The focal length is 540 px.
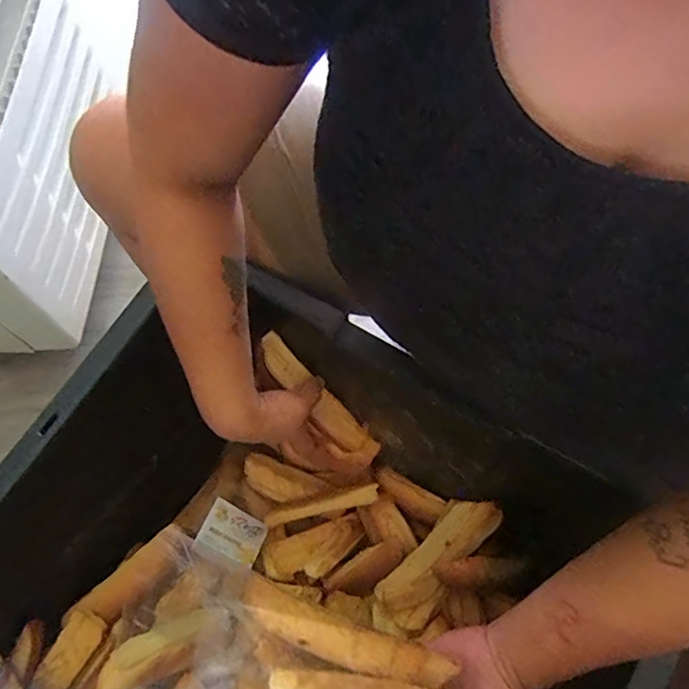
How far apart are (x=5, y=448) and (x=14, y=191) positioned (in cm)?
37.6

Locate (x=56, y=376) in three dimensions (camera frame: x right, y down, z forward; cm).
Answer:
(-46.2, 5.4, 83.5)

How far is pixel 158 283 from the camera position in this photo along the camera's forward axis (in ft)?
1.262

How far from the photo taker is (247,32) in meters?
0.241

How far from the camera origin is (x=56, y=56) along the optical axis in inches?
29.62

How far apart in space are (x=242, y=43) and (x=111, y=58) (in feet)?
2.502

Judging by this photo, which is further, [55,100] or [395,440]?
[55,100]

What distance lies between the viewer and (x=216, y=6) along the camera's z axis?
0.237 meters

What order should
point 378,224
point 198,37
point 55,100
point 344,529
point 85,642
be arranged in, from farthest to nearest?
point 55,100 → point 344,529 → point 85,642 → point 378,224 → point 198,37

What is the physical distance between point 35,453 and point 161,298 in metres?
0.163

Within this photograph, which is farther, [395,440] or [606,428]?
[395,440]

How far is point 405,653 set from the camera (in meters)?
0.333

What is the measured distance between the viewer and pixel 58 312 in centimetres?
75.0

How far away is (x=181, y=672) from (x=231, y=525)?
15.4 cm

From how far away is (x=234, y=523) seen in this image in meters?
0.592

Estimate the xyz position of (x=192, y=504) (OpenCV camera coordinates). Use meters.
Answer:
(-0.192, 0.204, 0.653)

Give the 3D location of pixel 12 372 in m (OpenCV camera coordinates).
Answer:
(-0.527, 0.047, 0.823)

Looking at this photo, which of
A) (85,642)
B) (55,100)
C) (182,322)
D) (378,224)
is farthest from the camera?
(55,100)

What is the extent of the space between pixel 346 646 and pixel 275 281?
278 millimetres

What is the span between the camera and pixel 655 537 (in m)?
0.319

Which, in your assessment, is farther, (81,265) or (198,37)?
(81,265)

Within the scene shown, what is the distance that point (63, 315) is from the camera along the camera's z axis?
2.504 ft

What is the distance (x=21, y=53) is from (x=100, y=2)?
0.222 meters
